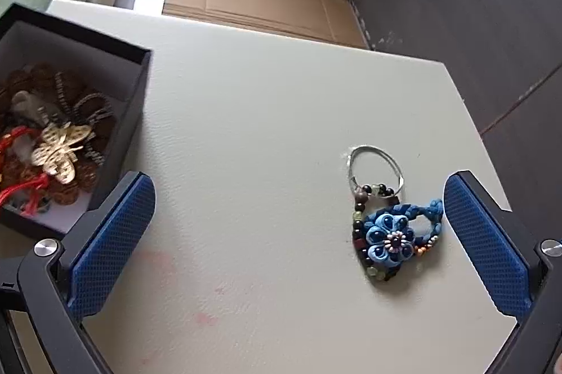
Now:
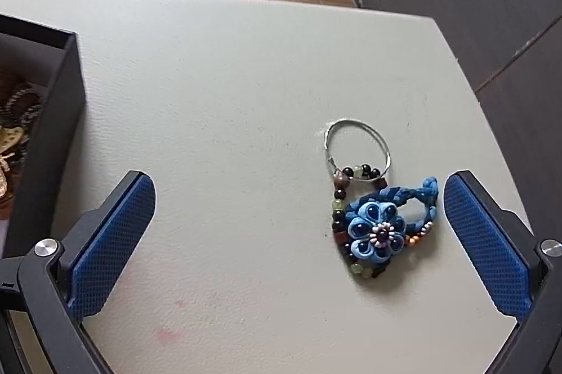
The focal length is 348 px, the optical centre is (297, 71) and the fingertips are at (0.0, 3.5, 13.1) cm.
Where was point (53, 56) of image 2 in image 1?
[125, 68]
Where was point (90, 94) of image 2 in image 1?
[145, 106]
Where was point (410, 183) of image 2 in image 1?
[419, 202]
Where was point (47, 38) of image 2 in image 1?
[121, 51]
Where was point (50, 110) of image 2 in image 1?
[129, 114]
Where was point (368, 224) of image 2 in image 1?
[383, 232]
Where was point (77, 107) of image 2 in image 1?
[138, 115]
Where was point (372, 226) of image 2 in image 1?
[387, 234]
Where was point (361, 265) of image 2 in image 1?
[376, 269]
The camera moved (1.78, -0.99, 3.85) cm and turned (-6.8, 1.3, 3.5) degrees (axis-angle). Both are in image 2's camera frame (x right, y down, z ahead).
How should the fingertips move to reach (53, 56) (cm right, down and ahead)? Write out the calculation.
In image 1: (125, 68)
Lens distortion: too large to triangulate
Depth ≈ 14.2 cm
Right of the camera ≈ -12.1 cm
Down from the camera ≈ -0.8 cm
Offset = (right, down, depth) − fingertips = (-12.1, -0.8, 14.2) − (0.0, 3.5, 13.1) = (-12.1, -4.3, 1.1) cm
Would closing now pinch that exact spot? no
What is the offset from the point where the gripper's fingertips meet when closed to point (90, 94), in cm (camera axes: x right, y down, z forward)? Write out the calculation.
In image 1: (145, 106)
Lens distortion: too large to triangulate
Depth ≈ 18.4 cm
Right of the camera ≈ -12.6 cm
Down from the camera ≈ 1.4 cm
Offset = (right, down, depth) − fingertips = (-12.6, 1.4, 18.4) − (0.0, 3.5, 13.1) = (-12.6, -2.1, 5.3) cm
Would closing now pinch that exact spot? no
